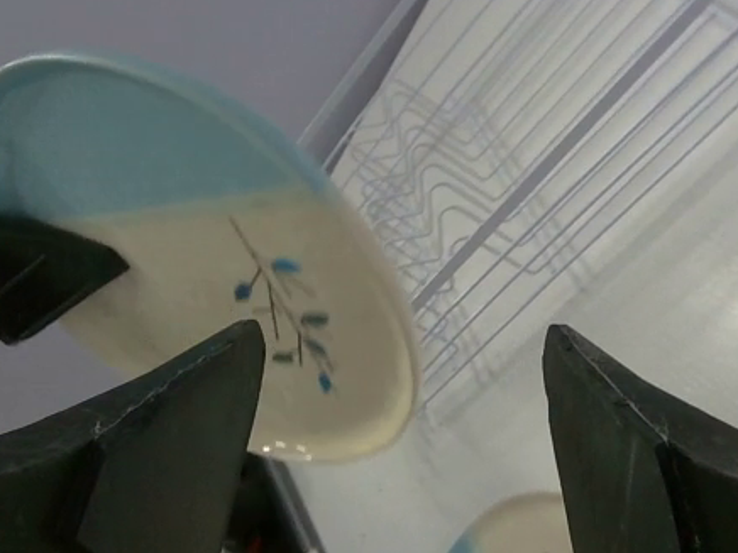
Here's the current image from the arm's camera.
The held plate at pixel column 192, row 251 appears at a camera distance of 10.2 inches.
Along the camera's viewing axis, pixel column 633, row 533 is 3.2 inches out.
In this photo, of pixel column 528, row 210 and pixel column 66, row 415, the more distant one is pixel column 528, row 210.
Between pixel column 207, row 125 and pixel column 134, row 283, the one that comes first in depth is pixel column 207, row 125.
